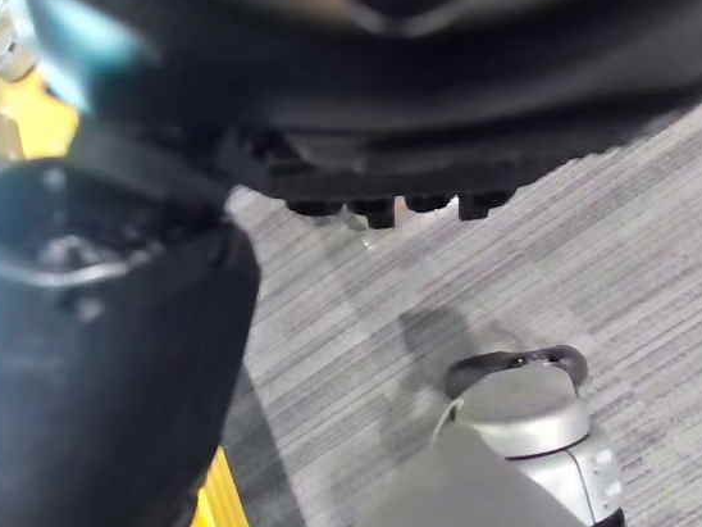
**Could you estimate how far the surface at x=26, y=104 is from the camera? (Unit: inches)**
24.6in

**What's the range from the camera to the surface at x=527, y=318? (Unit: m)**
0.542m

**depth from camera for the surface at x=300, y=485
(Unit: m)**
0.587m

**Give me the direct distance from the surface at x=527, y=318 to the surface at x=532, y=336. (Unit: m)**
0.025m

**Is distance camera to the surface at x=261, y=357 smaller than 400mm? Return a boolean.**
false

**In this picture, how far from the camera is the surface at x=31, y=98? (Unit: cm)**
62.5cm

